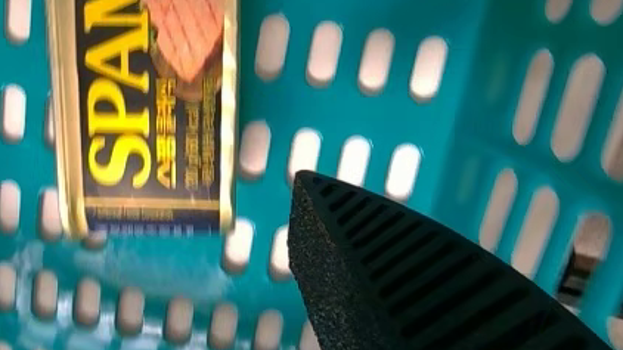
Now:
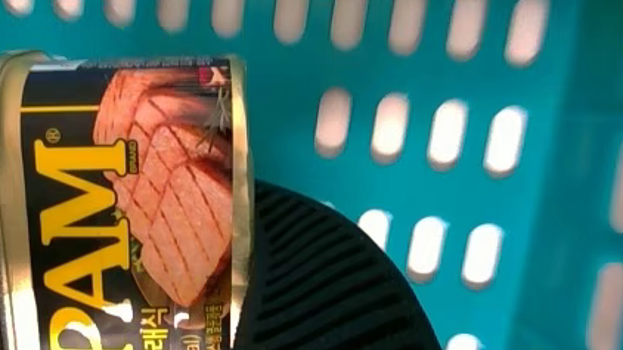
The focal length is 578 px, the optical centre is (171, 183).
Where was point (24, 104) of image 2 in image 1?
moved
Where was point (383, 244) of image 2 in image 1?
[336, 56]
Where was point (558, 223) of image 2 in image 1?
[500, 29]
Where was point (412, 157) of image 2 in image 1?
out of view
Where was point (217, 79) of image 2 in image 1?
moved
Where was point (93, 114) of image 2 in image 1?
moved
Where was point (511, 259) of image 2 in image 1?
[455, 71]
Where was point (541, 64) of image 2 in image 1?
out of view
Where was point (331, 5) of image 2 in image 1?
out of view
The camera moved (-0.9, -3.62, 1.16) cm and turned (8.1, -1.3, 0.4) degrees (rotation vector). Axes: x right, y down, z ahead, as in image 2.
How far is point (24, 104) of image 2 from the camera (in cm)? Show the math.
Match in image 1: it moved, so can't triangulate
Estimated depth ≈ 10.3 cm
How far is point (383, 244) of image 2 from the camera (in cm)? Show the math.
Match in image 1: (336, 56)
Lens distortion: small
Corrected for the turn = (336, 56) rotated by (-8.1, 1.3, -0.4) degrees = (346, 138)
Parallax in y = 138 - 244 = -106 px
Pixels from centre = 138 - 183 = -45 px
Depth = (focal length · move down - pixels from centre · move ahead) / parallax = (578 · (-3.62) - (-45) · 1.16) / (-106) = (-2092.36 - (-52.2)) / (-106) = -2040.16 / (-106) = 19.2 cm
